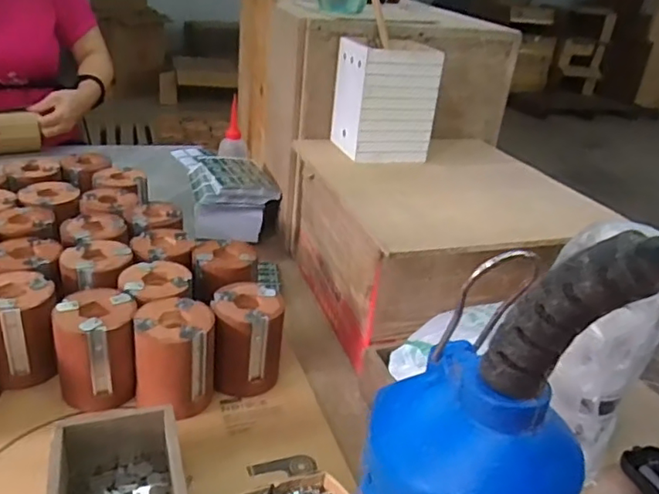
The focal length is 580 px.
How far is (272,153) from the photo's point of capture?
100.0 cm

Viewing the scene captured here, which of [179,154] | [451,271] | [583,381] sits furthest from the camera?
[179,154]

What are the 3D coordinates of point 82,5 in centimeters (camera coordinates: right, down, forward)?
(-55.8, -54.7, 130.6)

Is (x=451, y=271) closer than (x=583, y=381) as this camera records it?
No

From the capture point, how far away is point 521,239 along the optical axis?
1.975 feet

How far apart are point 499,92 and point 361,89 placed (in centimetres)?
29.3

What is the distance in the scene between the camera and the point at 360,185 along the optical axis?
2.222 ft

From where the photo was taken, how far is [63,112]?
45.88 inches

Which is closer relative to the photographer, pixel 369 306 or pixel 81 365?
pixel 81 365

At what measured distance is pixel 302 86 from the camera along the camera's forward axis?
2.703ft

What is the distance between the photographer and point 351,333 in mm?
718

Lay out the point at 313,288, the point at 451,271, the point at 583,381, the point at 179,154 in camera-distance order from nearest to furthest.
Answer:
the point at 583,381 → the point at 451,271 → the point at 313,288 → the point at 179,154

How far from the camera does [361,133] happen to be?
757mm

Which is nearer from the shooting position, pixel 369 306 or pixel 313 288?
pixel 369 306

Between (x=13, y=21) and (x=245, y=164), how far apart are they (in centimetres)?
64.5

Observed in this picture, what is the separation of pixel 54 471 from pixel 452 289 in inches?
16.59

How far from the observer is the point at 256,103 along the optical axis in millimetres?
1079

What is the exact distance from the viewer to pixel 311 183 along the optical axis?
0.815m

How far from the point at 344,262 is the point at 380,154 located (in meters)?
0.165

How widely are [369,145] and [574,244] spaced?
31.8 centimetres

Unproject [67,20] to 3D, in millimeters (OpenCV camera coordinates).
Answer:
(-589, -510, 1300)

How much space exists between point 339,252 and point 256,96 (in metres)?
0.474

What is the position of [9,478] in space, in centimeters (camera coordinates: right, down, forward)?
(-28.2, 20.4, 51.0)
